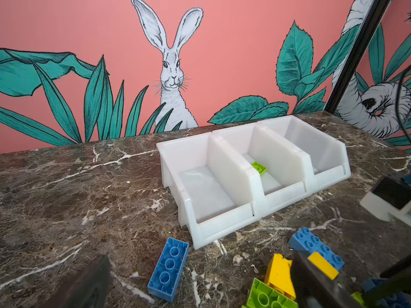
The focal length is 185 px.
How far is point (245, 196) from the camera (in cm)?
31.5
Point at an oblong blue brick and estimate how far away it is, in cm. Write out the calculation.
Pixel: (168, 270)
Opposite edges: (156, 264), (181, 273)
Size in pixels = sqrt((181 - 156)^2 + (273 - 264)^2) = 27 px
Physical size: about 3.5 cm
Depth = focal length * physical size / size in pixels = 185 * 3.5 / 27 = 24.0 cm
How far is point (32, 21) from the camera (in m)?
0.355
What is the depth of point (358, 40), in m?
0.644
